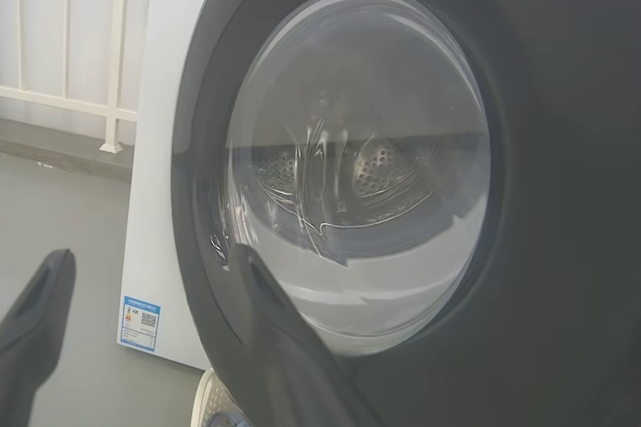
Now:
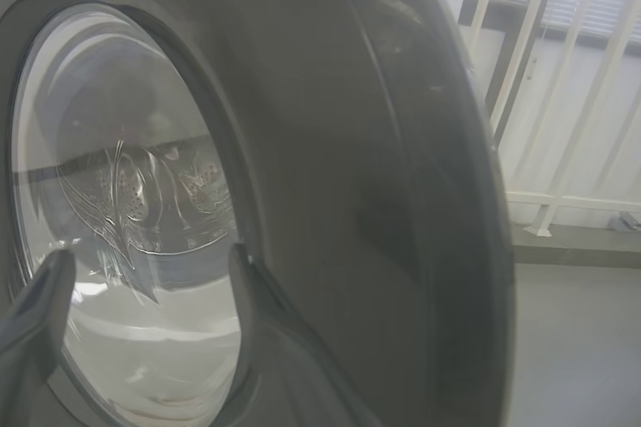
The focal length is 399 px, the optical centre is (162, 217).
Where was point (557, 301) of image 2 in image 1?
out of view
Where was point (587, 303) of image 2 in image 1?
out of view
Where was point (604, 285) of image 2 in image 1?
out of view
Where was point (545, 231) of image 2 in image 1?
out of view
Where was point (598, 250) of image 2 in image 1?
out of view
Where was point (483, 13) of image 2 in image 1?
out of view
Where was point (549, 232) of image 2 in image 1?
out of view
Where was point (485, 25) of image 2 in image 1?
out of view
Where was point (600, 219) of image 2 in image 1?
out of view
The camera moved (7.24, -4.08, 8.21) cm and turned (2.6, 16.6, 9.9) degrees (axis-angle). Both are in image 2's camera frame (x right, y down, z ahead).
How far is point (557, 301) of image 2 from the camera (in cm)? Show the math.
Match in image 1: out of view, so can't triangulate
Depth ~ 121.0 cm
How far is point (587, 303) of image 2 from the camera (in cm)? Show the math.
Match in image 1: out of view, so can't triangulate
Depth ~ 120.6 cm
